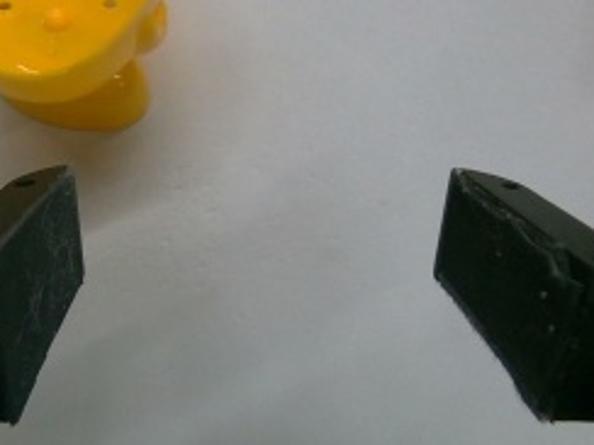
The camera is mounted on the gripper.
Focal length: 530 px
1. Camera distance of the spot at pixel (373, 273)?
about 16.7 cm
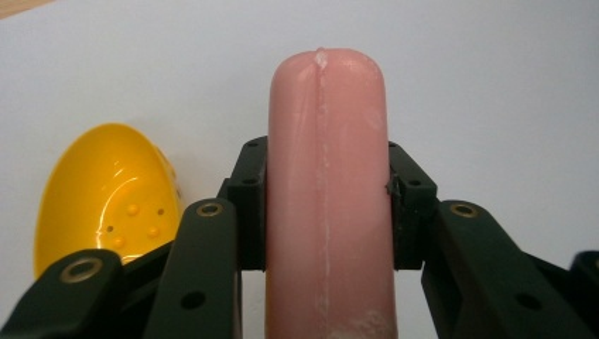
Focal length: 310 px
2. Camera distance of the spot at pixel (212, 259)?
about 6.1 cm
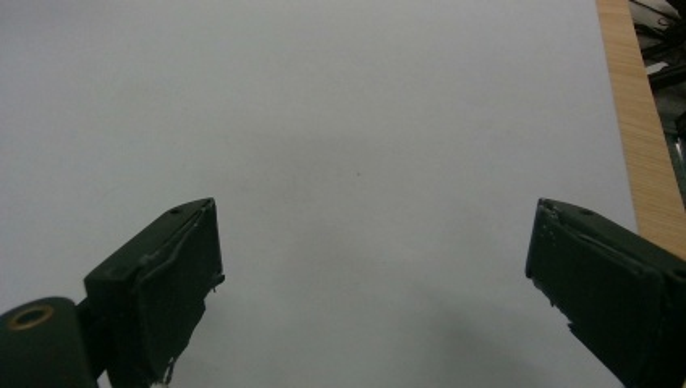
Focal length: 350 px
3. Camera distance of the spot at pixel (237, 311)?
about 11.9 cm
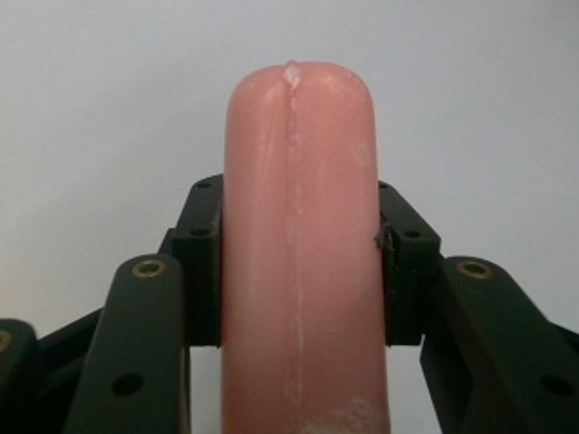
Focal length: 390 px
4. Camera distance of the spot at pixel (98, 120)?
about 21.0 cm
